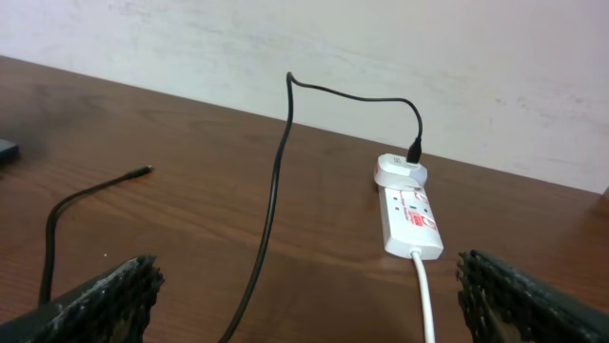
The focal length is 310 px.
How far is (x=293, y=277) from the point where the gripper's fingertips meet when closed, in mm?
215

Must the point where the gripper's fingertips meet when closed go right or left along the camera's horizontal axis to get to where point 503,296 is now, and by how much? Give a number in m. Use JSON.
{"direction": "right", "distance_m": 0.050}

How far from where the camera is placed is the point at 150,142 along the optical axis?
1.531ft

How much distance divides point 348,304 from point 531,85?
1.710 feet

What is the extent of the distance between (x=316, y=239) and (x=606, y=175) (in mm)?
639

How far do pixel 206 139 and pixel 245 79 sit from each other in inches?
6.38

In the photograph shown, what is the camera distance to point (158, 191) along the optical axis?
374 mm

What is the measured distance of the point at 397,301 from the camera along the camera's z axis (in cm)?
29.3

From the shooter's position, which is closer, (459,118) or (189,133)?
(189,133)

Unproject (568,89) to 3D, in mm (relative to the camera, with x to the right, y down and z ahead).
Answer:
(467, -141, 535)

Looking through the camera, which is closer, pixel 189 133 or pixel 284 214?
pixel 284 214

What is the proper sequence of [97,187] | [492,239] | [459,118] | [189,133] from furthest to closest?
[459,118] > [189,133] > [492,239] > [97,187]

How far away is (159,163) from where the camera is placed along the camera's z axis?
0.423m

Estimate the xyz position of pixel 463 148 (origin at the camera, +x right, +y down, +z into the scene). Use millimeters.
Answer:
(323, -43, 612)

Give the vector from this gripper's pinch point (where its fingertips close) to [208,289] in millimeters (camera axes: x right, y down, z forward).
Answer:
(-82, 71, 178)

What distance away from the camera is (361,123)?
0.613m

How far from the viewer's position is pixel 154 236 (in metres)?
0.314

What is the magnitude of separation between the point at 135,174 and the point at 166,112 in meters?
0.210

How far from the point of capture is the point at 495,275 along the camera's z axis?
0.079 meters

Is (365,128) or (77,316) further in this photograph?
(365,128)

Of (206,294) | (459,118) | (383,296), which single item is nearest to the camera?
(206,294)

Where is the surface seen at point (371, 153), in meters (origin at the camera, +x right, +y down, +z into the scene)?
(0.126, -0.028, 0.557)

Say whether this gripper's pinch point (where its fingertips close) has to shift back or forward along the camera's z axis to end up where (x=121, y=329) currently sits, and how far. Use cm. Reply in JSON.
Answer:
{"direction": "back", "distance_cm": 1.8}

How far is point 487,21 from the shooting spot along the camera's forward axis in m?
0.502

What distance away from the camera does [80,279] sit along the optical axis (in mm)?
260

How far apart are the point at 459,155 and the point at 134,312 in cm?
65.4

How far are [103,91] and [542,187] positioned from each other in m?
0.855
